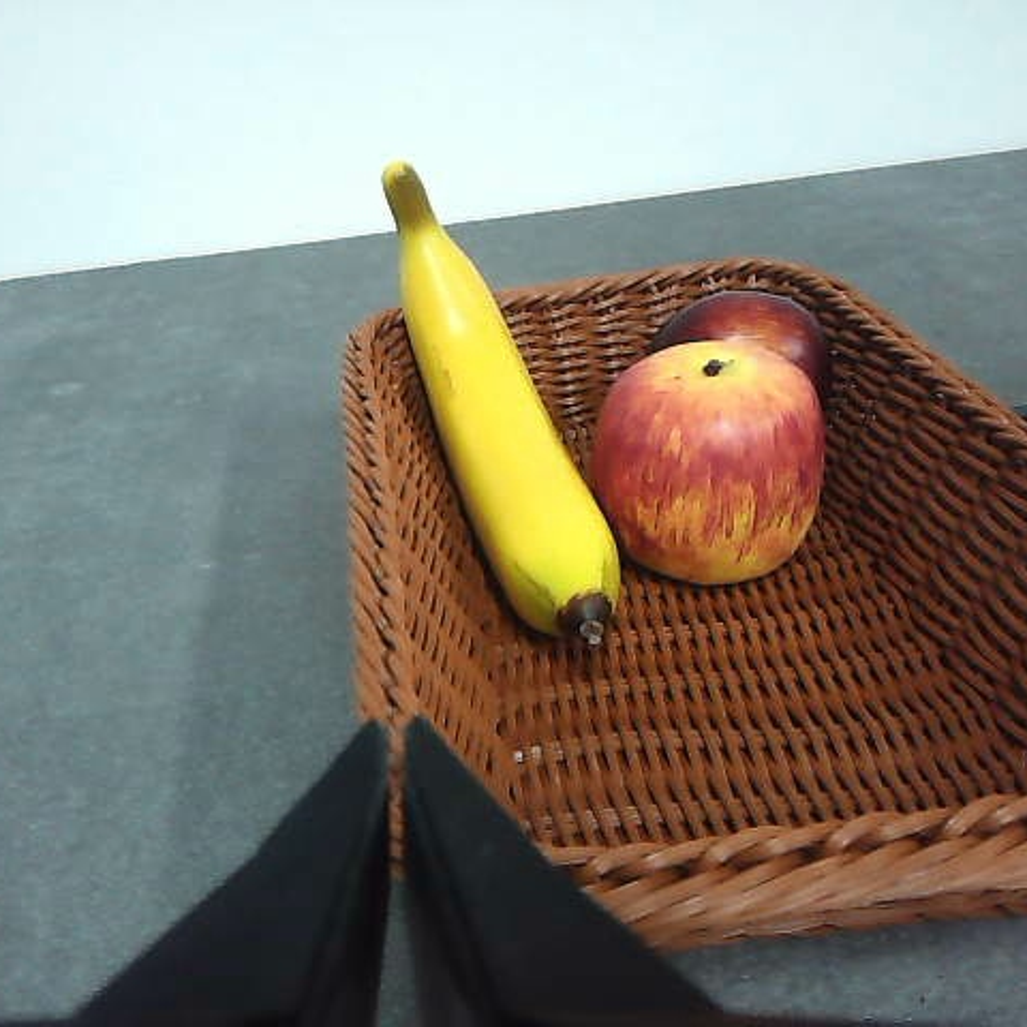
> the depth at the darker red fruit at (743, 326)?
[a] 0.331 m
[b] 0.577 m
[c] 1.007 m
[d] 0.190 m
a
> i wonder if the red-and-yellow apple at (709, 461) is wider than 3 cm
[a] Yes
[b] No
a
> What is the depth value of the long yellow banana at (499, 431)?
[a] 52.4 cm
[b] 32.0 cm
b
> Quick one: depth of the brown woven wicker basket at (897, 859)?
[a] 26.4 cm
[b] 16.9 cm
b
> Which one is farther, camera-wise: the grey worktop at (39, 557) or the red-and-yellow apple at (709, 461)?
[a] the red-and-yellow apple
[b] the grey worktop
b
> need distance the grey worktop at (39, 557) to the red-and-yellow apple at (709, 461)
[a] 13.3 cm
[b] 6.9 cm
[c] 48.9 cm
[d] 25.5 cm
d
